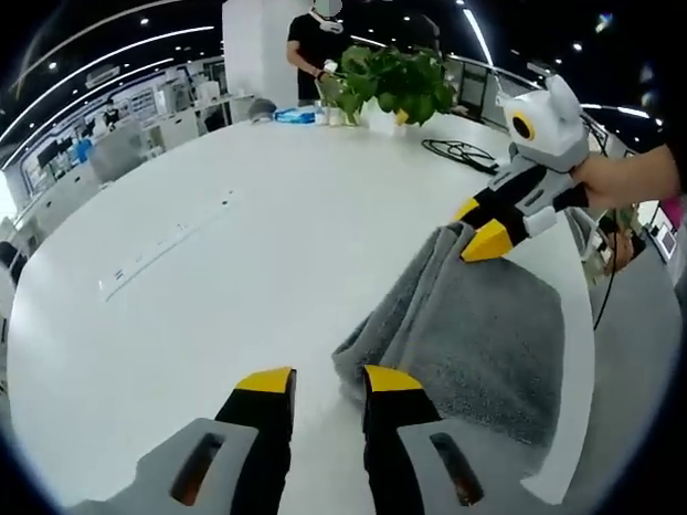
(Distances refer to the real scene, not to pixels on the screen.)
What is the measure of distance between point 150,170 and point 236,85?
3131 mm

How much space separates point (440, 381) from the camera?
4.88 inches

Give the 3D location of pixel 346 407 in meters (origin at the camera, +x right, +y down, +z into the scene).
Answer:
(0.003, 0.108, 0.144)

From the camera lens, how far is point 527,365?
5.09 inches

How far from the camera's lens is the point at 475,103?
14.064 feet

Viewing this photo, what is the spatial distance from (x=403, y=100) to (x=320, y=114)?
29.4 cm

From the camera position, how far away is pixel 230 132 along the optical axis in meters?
0.677

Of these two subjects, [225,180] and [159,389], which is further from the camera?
[225,180]

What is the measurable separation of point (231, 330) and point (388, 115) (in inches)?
25.75

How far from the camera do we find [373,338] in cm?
13.8

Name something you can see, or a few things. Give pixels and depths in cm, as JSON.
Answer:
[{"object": "grey towel", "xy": [478, 336], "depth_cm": 15.3}, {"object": "white counter", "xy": [213, 270], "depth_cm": 23.1}, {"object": "plant", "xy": [395, 82], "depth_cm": 46.5}]

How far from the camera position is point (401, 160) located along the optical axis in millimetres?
470

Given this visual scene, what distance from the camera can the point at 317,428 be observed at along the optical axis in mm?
132

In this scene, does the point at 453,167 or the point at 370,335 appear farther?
the point at 453,167

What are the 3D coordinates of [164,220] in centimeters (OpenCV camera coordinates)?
(-29.5, -6.3, 30.0)

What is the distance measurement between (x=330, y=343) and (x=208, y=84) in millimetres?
3497

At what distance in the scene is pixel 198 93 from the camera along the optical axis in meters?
2.051

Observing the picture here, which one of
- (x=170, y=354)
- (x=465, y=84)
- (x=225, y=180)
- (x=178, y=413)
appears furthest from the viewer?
(x=465, y=84)
